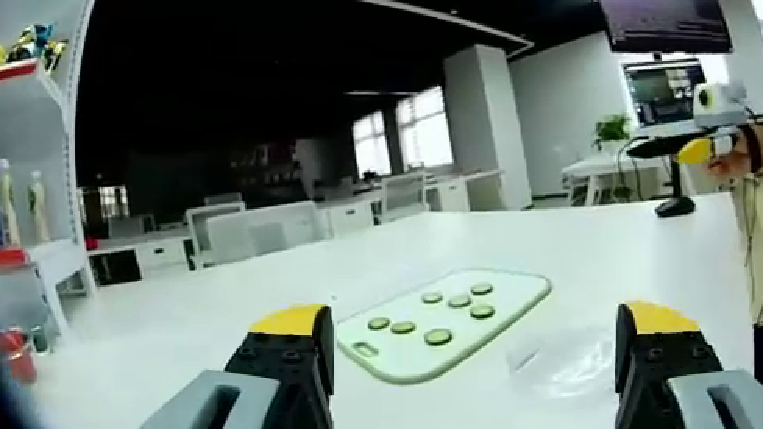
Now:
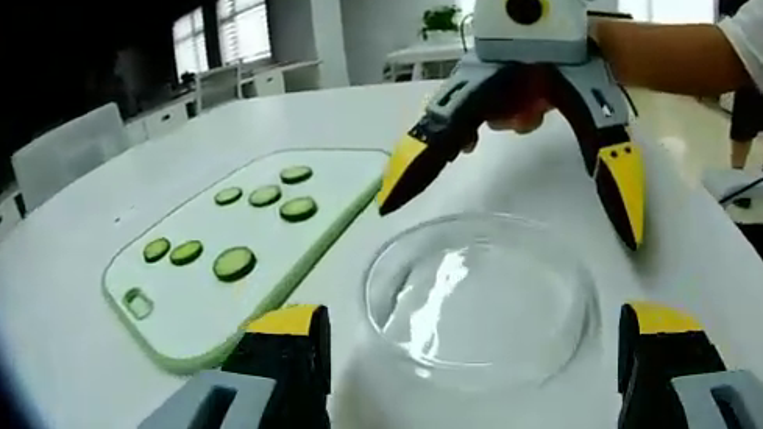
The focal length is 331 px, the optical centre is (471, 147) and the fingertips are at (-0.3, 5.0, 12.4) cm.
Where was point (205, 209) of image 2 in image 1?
[415, 304]
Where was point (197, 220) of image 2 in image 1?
[409, 310]
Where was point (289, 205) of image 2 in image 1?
[476, 309]
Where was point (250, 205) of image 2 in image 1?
[449, 305]
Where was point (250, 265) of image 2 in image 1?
[449, 339]
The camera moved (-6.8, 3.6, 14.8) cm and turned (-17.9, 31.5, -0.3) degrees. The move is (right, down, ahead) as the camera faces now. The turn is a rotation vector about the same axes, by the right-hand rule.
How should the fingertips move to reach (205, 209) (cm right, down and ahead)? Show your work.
Same point in image 1: (415, 304)
Lens distortion: too large to triangulate
Depth: about 22.8 cm
Right of the camera: about -24.7 cm
Down from the camera: about 5.7 cm
Offset = (right, down, depth) - fingertips = (-24.7, 5.7, 22.8) - (-0.3, 5.0, 12.4) = (-24.4, 0.7, 10.4) cm
Between the fingers? no
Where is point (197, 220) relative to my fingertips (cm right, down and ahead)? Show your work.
Same point in image 1: (409, 310)
Lens distortion: too large to triangulate
Depth: about 20.9 cm
Right of the camera: about -23.9 cm
Down from the camera: about 6.3 cm
Offset = (right, down, depth) - fingertips = (-23.9, 6.3, 20.9) - (-0.3, 5.0, 12.4) = (-23.6, 1.3, 8.5) cm
Between the fingers? no
